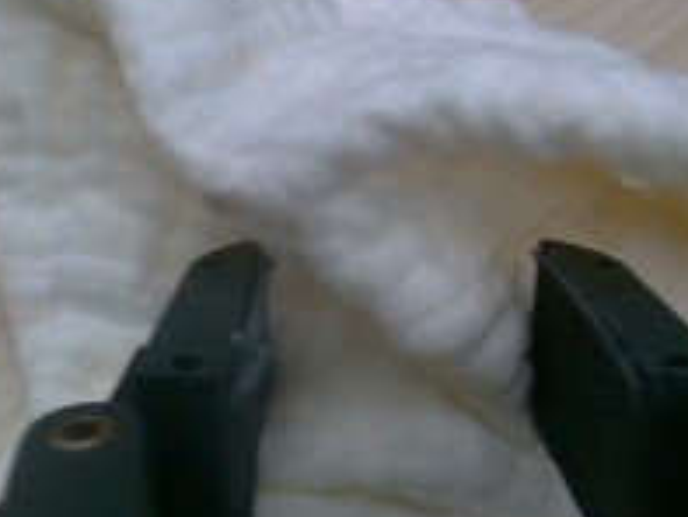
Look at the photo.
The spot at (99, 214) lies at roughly 9.9 cm from the camera.
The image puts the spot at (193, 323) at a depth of 8.0 cm.
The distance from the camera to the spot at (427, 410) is 9.8 cm.
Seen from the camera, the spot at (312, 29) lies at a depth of 9.9 cm.
